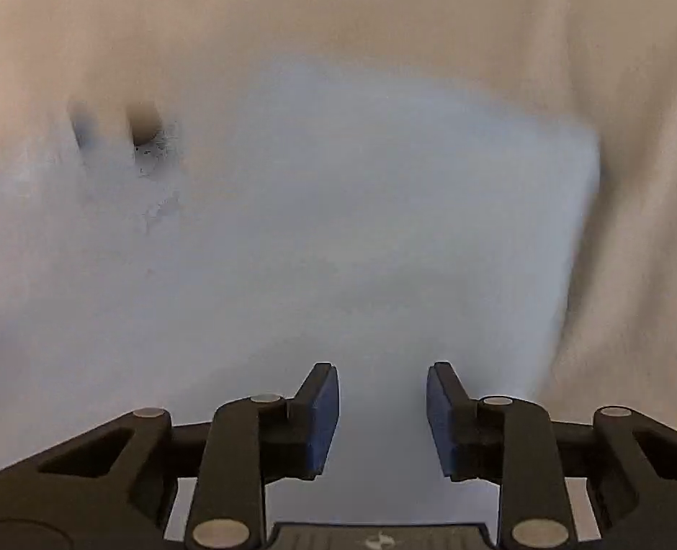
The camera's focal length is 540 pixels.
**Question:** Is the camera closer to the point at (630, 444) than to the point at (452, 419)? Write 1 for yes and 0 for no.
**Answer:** 1

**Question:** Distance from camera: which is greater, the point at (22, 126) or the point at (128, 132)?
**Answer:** The point at (22, 126)

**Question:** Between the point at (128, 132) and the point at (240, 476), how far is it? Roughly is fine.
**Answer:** Approximately 285 millimeters

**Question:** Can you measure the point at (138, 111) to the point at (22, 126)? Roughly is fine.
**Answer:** Approximately 134 millimeters

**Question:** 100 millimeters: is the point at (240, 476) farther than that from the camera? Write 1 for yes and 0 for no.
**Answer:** 0

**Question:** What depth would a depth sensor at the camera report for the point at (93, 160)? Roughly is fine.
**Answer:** Approximately 300 millimeters

